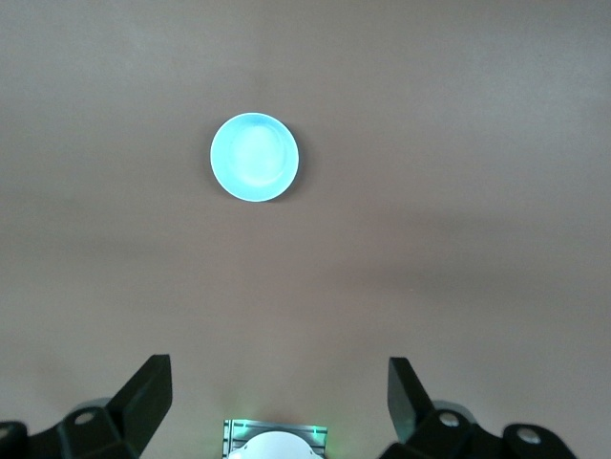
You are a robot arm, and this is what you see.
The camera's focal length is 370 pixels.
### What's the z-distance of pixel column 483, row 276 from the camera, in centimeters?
I'd estimate 60.5 cm.

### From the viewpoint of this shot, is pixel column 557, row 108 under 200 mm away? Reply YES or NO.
NO

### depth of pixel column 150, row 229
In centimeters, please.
Its depth is about 57.6 cm.

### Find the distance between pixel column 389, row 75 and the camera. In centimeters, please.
It's roughly 51.3 cm from the lens.

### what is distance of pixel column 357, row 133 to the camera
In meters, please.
0.537 m, roughly.

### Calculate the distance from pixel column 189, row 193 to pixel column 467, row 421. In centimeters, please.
I'd say 52.0 cm.

